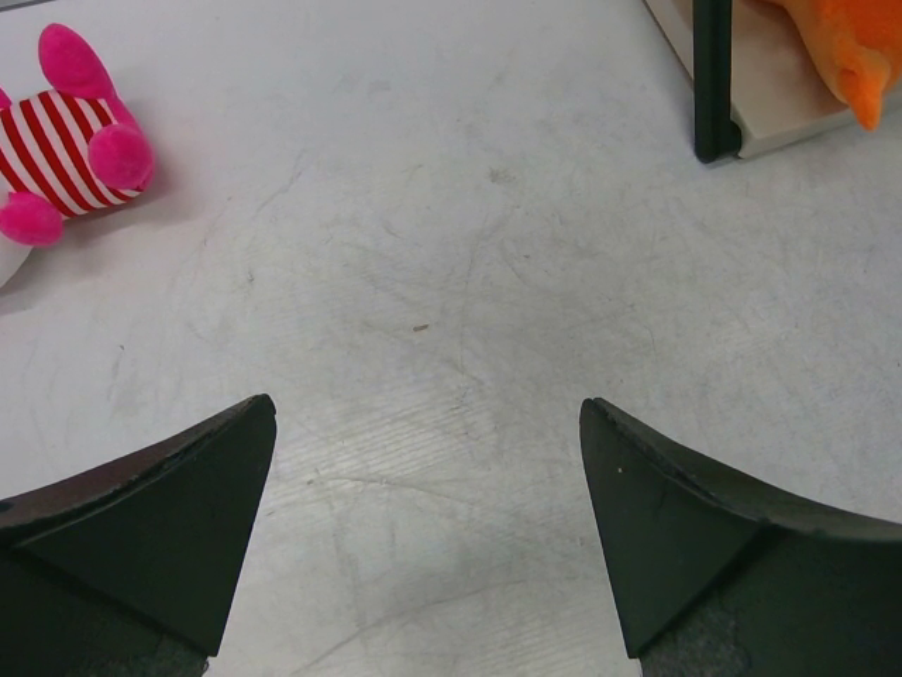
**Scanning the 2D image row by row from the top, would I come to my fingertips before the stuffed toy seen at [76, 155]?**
no

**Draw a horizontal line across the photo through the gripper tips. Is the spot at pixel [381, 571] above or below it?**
below

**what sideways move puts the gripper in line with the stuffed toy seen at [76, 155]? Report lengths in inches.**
left 9.0

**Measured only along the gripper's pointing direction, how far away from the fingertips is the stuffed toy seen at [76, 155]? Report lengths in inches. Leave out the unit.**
8.7

